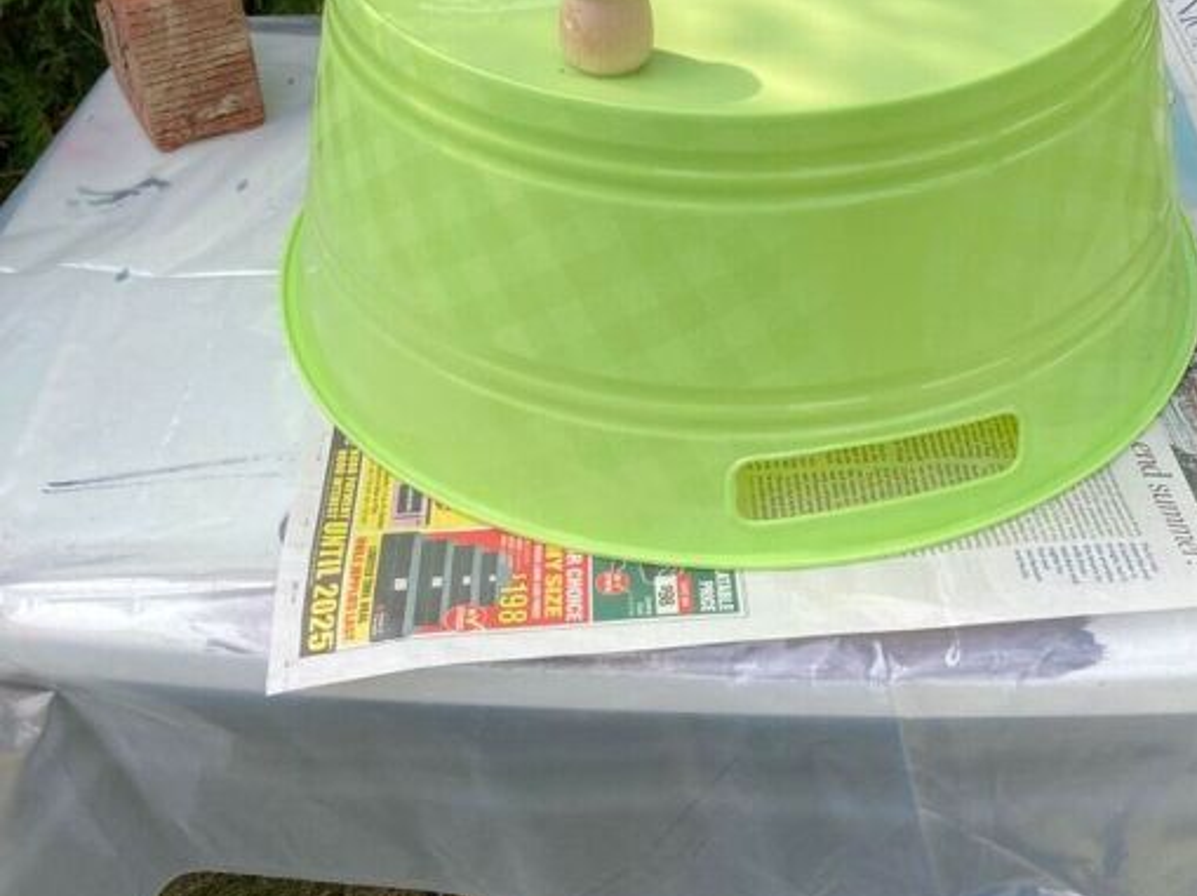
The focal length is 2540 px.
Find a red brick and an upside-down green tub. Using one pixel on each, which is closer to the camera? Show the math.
Red brick: at (177, 34), depth: about 149.4 cm
Upside-down green tub: at (737, 186), depth: about 112.2 cm
Compare the depths: 112.2 < 149.4
Closer: upside-down green tub
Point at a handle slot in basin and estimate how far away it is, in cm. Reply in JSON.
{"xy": [875, 471], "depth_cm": 123.3}
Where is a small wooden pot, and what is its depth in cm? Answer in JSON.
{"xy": [605, 8], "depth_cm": 111.4}
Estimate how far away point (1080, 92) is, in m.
1.173
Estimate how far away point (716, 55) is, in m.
1.158
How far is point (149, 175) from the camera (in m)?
1.502
